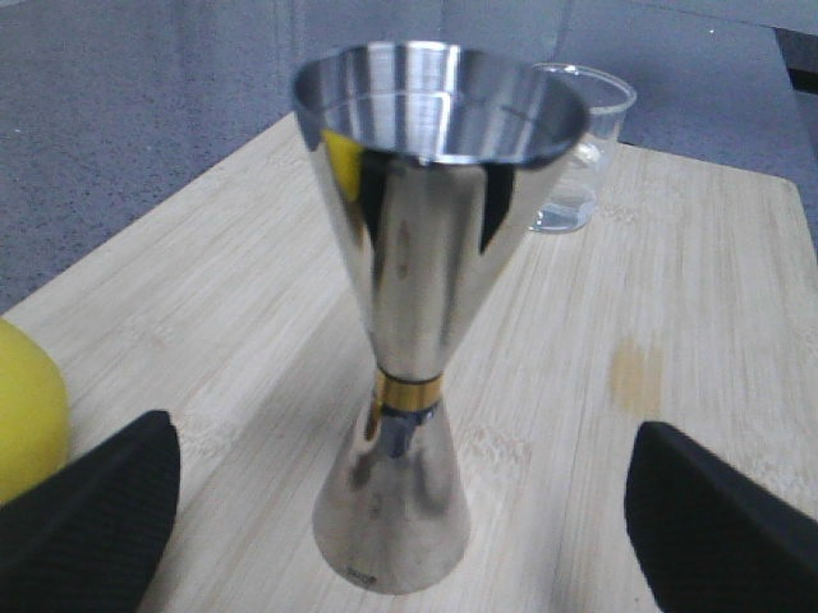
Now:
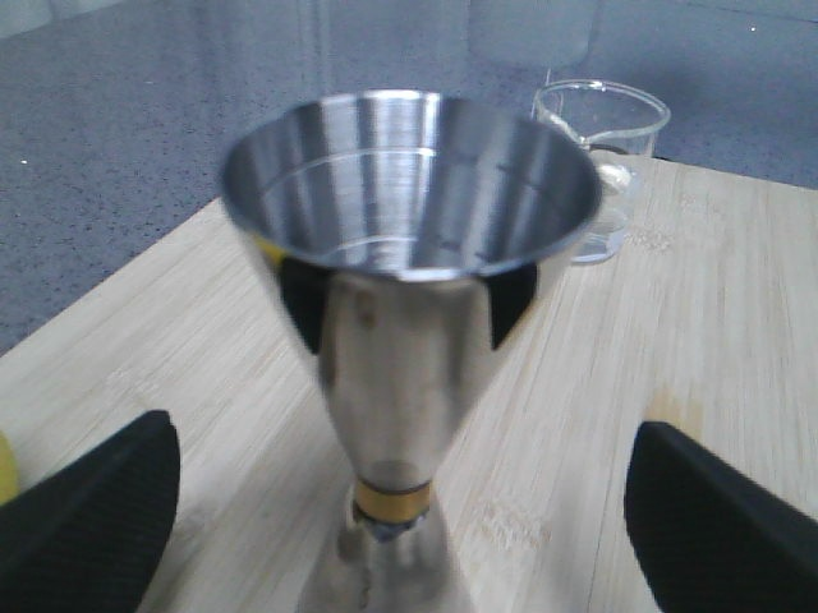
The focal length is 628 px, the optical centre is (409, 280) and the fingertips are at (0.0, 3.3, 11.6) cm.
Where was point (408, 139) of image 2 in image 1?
[433, 84]
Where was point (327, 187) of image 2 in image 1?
[369, 119]
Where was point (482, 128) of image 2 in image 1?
[492, 75]
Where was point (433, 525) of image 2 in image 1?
[440, 423]
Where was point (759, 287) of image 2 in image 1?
[713, 255]
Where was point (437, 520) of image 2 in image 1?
[443, 419]
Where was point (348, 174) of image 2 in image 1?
[385, 110]
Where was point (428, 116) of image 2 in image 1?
[450, 65]
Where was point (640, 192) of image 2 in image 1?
[608, 171]
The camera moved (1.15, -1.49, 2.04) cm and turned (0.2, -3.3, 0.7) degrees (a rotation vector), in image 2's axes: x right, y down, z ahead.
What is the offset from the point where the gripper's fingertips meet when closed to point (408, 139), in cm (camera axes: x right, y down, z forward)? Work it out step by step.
Match in image 1: (433, 84)
Lens distortion: small
With the camera's turn undone = (433, 84) rotated by (-0.2, 3.3, -0.7) degrees = (467, 85)
Shift in x = 467 - 408 = 59 px
Pixels from centre = 467 - 409 = 58 px
Depth = (focal length * move right - pixels from centre * move ahead) / shift = (628 * 1.15 - 58 * 2.04) / 59 = (722.2 - 118.32) / 59 = 603.88 / 59 = 10.2 cm
Right of the camera = (x - centre x) * depth / focal length = (408 - 409) * 10.2 / 628 = 0.0 cm
Down from the camera = (y - centre y) * depth / focal length = (139 - 280) * 10.2 / 628 = -2.3 cm
Offset = (right, down, depth) - fingertips = (0.0, -2.3, 10.2) - (0.0, 3.3, 11.6) = (0.0, -5.6, -1.4) cm
Would closing now pinch that exact spot? no
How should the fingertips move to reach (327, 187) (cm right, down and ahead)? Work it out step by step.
Match in image 1: (369, 119)
Lens distortion: small
With the camera's turn undone = (369, 119) rotated by (-0.2, 3.3, -0.7) degrees = (403, 122)
Shift in x = 403 - 327 = 76 px
Pixels from centre = 403 - 409 = -6 px
Depth = (focal length * move right - pixels from centre * move ahead) / shift = (628 * 1.15 - (-6) * 2.04) / 76 = (722.2 - (-12.24)) / 76 = 734.44 / 76 = 9.7 cm
Right of the camera = (x - centre x) * depth / focal length = (327 - 409) * 9.7 / 628 = -1.3 cm
Down from the camera = (y - centre y) * depth / focal length = (187 - 280) * 9.7 / 628 = -1.4 cm
Offset = (right, down, depth) - fingertips = (-1.3, -1.4, 9.7) - (0.0, 3.3, 11.6) = (-1.3, -4.7, -1.9) cm
Would closing now pinch that exact spot? no
